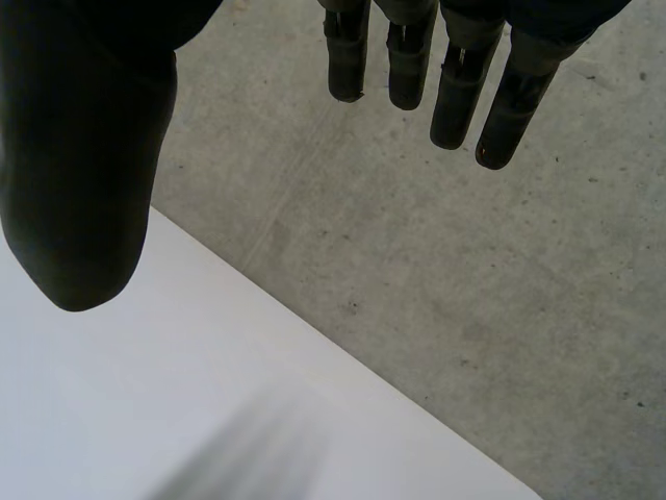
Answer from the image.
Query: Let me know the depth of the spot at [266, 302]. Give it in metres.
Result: 0.709
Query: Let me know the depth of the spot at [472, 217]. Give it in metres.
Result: 0.643
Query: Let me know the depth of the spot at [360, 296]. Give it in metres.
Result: 0.703
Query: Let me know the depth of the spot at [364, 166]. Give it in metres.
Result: 0.683
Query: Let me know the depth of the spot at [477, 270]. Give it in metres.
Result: 0.648
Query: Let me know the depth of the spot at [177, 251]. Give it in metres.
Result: 0.693
